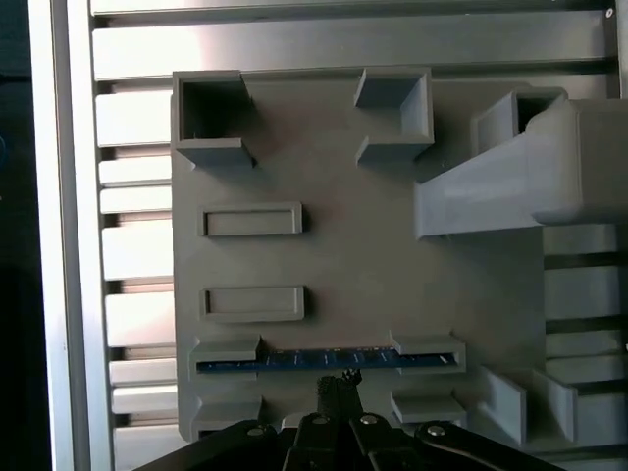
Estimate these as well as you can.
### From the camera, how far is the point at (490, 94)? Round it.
0.23 m

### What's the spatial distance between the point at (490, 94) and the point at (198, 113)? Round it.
0.17 m

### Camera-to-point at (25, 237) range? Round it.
1.05 m

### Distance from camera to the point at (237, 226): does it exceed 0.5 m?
no

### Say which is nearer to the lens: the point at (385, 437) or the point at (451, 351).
the point at (385, 437)

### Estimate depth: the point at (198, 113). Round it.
0.21 m

